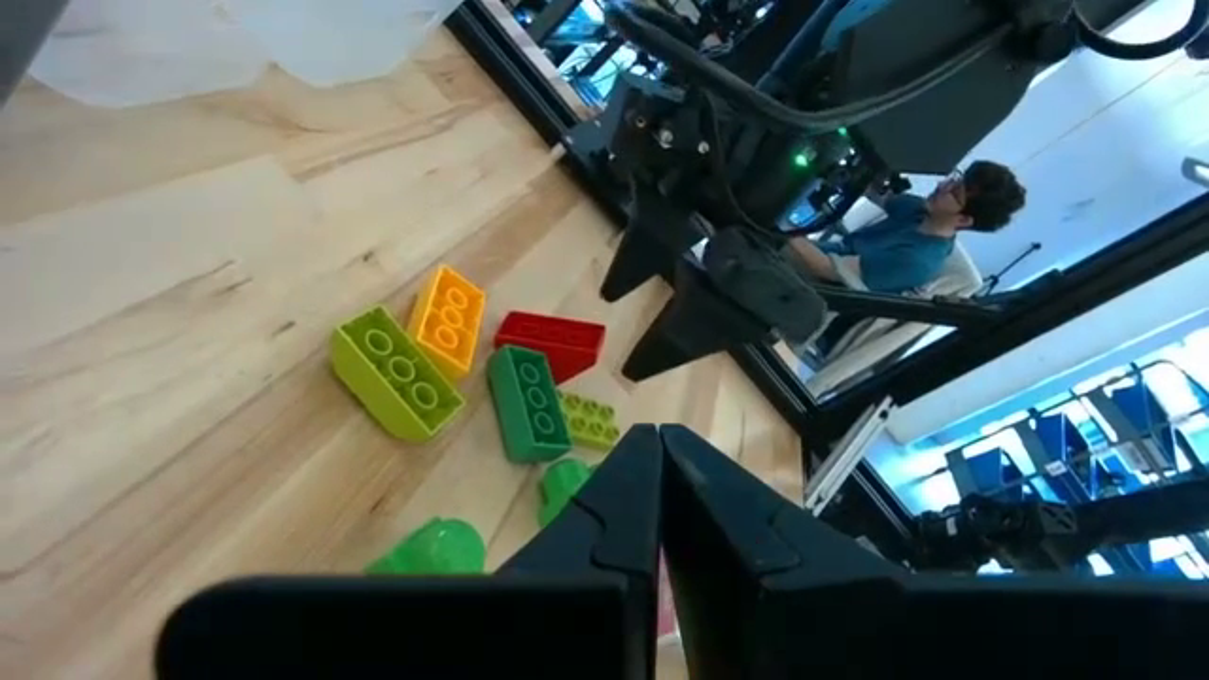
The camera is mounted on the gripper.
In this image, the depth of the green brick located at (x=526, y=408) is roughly 336 millimeters.
